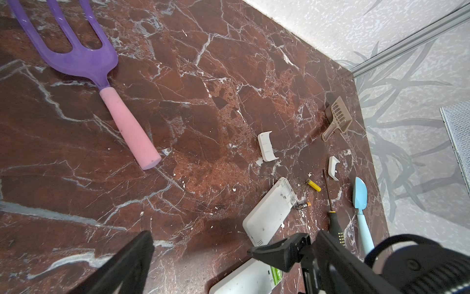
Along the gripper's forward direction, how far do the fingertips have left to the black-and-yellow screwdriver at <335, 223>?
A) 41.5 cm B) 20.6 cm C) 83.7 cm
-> B)
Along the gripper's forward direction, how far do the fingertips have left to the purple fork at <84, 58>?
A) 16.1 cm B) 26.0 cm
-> A)
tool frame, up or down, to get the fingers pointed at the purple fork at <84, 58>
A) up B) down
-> A)
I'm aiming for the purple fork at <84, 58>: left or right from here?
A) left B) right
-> A)
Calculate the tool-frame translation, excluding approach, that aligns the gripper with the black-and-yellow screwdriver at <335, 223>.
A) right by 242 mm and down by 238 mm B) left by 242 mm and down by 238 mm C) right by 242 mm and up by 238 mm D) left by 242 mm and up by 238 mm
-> A)
